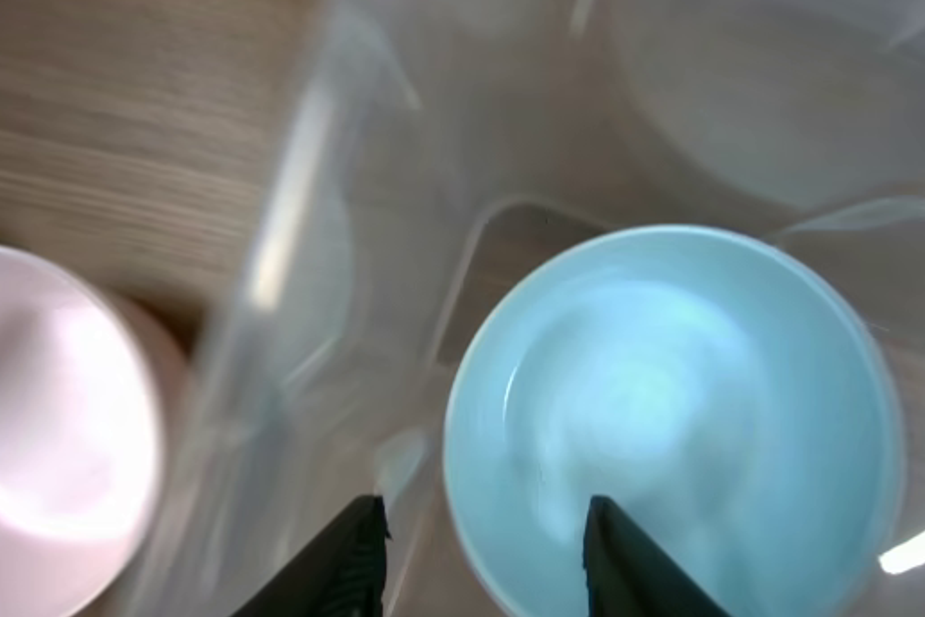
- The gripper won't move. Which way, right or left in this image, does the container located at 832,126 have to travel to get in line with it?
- left
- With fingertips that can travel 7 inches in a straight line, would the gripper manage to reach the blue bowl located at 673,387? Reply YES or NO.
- YES
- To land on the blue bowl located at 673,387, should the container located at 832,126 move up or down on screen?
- down
